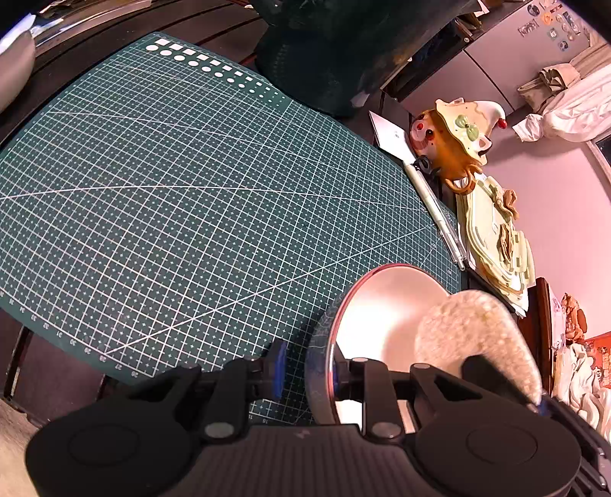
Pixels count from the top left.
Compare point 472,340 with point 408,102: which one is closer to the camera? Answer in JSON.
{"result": "point 472,340"}
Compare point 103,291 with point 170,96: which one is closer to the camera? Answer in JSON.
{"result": "point 103,291"}
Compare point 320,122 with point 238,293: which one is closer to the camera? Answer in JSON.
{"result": "point 238,293"}
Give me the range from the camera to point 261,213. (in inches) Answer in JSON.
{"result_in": 7.7}
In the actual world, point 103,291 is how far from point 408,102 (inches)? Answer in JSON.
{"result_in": 77.5}
